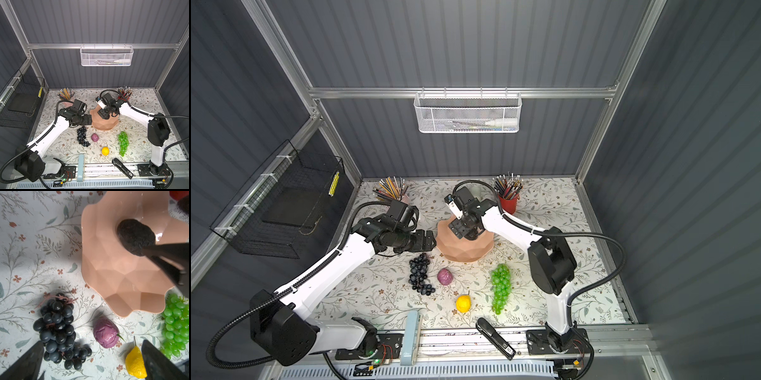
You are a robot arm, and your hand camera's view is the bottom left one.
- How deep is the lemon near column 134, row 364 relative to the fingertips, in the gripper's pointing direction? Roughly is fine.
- approximately 3 inches
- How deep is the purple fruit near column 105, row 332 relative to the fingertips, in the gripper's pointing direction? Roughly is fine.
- approximately 4 inches
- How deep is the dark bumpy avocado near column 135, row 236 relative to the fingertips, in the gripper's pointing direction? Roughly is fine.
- approximately 7 inches
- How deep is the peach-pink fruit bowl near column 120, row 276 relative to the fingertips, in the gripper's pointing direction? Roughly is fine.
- approximately 7 inches
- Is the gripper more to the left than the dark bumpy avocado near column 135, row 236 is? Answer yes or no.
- yes
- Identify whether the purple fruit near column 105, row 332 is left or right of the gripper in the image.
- right
